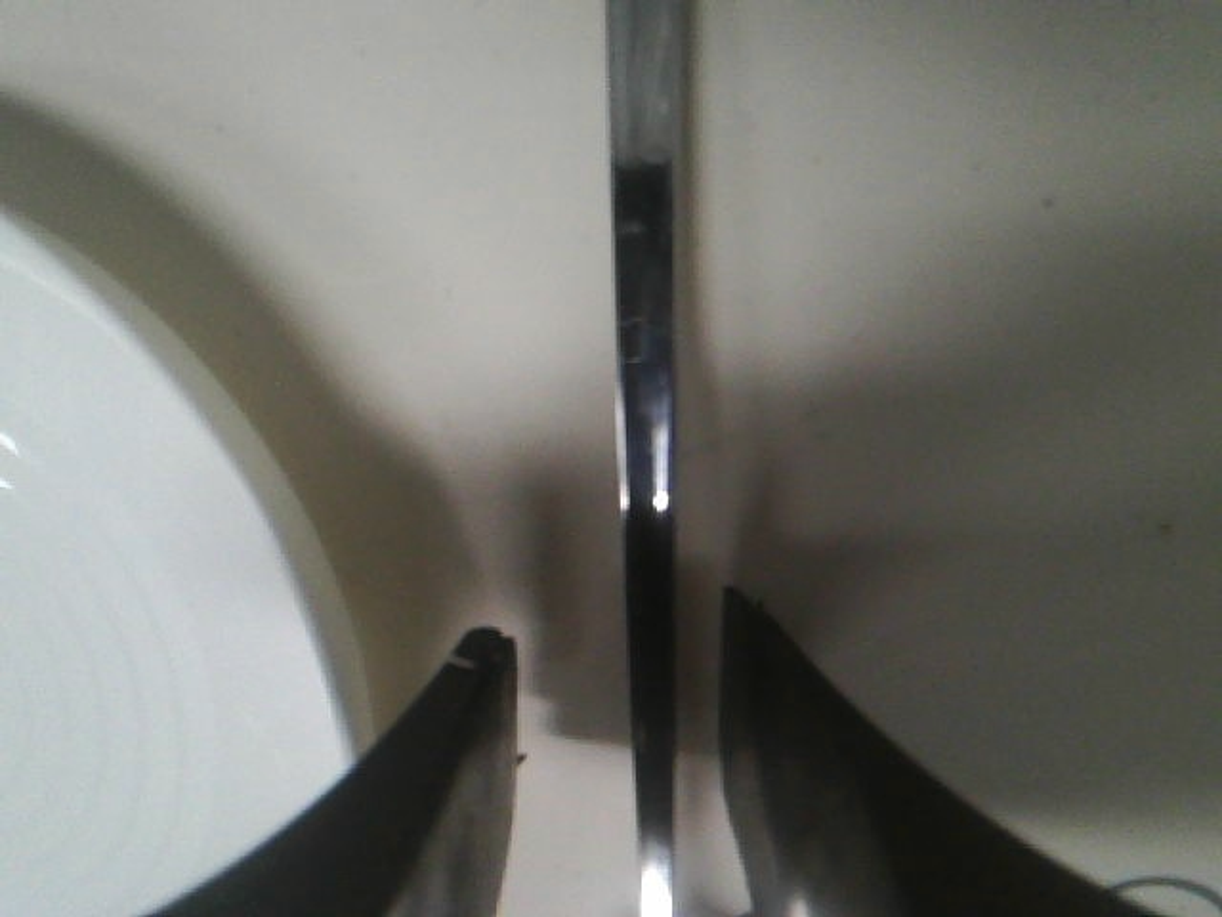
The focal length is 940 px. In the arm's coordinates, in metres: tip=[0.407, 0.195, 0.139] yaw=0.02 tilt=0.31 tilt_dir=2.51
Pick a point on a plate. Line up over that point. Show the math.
Plate: pixel (176, 644)
Spot straight below the gripper: (652, 652)
Offset right in the picture ≈ -0.074 m
Offset up in the picture ≈ -0.003 m
Picture right, in the arm's axes = (cos(yaw), sin(yaw)) = (cos(0.02), sin(0.02)) = (1.000, 0.020)
Picture up, in the arm's axes = (-sin(yaw), cos(yaw)) = (-0.020, 1.000)
Move = offset right × picture right + offset up × picture up = -0.074 × (1.000, 0.020) + (-0.003) × (-0.020, 1.000) = (-0.074, -0.004) m
New position = tip + move = (0.407, 0.195) + (-0.074, -0.004) = (0.333, 0.191) m
Length of the move = √((-0.074)² + (-0.004)²) = 0.074 m
Lined up already (within 0.02 m)? 0.074 ≥ 0.02, so no
